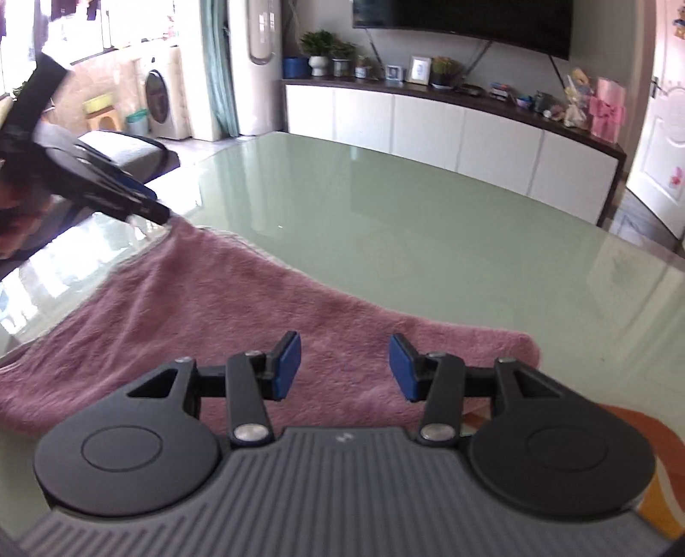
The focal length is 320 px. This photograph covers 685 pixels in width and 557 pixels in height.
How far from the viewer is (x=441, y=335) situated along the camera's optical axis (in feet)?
0.555

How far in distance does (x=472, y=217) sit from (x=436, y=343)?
21.0 cm

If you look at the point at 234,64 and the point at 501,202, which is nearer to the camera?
the point at 501,202

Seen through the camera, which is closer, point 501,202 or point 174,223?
point 174,223

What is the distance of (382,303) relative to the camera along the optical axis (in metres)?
0.236

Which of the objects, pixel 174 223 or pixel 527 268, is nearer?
pixel 527 268

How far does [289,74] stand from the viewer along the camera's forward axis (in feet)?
5.898

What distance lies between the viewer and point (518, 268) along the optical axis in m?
0.265

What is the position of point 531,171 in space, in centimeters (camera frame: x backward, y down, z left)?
(-118.8, -41.4, -81.9)

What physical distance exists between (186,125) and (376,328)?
103.21 inches

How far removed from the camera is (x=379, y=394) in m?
0.169

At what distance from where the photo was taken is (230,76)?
1.775 meters

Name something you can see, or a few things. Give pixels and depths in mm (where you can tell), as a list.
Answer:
- glass table [428,223]
- pink towel [240,309]: 222 mm

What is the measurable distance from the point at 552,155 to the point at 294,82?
146.9 centimetres

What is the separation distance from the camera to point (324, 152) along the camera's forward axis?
0.481 metres

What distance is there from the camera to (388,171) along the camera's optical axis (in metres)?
0.423

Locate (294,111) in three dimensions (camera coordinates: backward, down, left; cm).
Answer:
(-178.5, -95.1, 31.2)

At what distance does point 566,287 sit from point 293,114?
1.901 m
